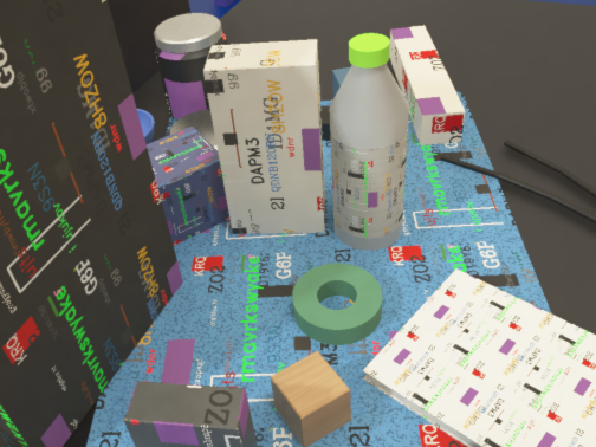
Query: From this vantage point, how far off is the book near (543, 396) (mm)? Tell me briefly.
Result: 447 millimetres, roughly.
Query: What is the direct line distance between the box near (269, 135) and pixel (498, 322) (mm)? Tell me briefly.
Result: I'd say 232 millimetres.
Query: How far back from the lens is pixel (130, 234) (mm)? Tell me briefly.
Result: About 471 millimetres.
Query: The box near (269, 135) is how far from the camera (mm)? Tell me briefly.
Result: The box near (269, 135) sits about 530 millimetres away.
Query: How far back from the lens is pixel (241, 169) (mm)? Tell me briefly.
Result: About 555 millimetres.
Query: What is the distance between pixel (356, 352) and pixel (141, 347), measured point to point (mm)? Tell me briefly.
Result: I get 173 millimetres.
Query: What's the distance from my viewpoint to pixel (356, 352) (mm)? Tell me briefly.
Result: 496 millimetres or so.
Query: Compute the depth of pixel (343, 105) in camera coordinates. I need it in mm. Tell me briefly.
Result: It's about 499 millimetres away.
